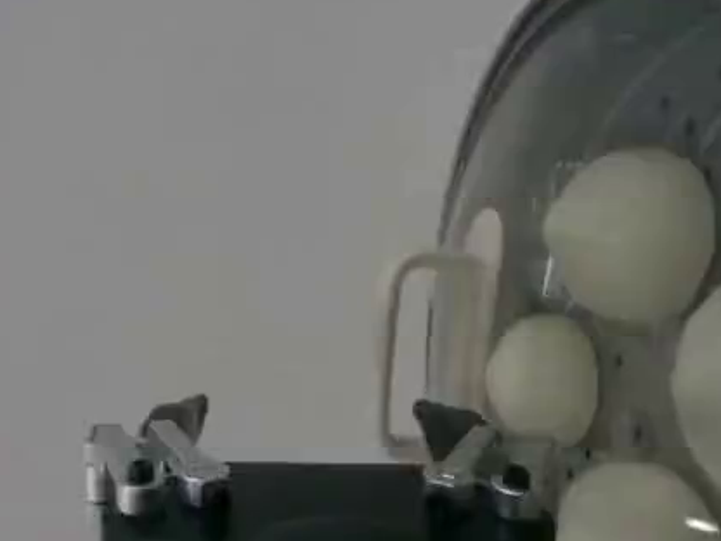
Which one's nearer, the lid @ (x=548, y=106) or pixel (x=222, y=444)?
The lid @ (x=548, y=106).
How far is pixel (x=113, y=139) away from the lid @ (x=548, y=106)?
About 43.8 cm.
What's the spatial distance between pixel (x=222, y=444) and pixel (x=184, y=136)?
About 33.4 cm.
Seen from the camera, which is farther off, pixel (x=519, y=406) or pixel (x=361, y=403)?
Pixel (x=361, y=403).
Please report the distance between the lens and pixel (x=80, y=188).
About 56.3 cm.
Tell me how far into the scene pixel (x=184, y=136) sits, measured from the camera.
About 57.7 cm.
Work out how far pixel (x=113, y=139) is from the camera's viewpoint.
About 55.9 cm.
